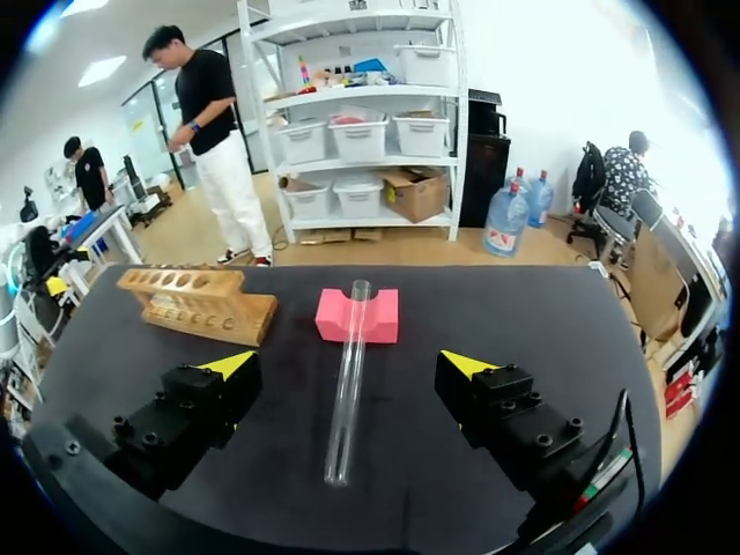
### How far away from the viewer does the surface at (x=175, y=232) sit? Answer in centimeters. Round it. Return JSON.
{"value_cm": 227}

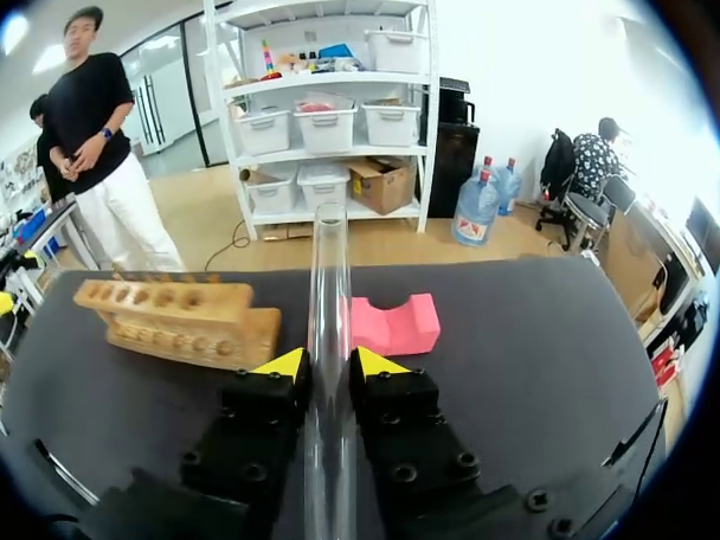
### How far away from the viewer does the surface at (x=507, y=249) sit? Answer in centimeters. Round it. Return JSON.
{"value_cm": 152}

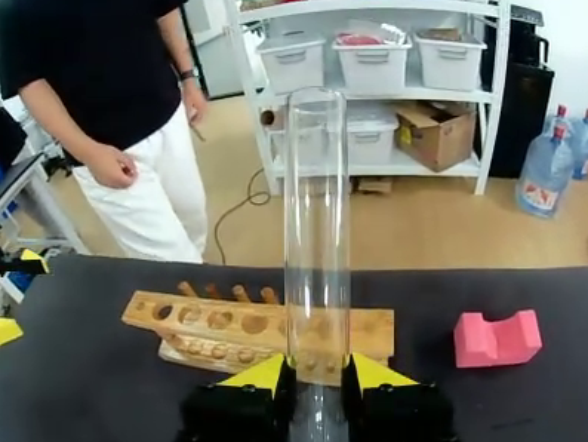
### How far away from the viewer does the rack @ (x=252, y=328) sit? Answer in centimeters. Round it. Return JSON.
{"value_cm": 23}

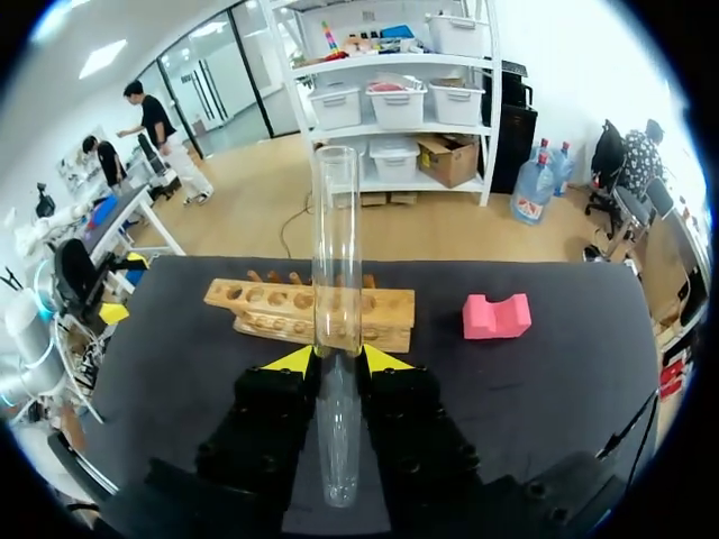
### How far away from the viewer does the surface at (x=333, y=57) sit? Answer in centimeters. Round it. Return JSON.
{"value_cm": 100}

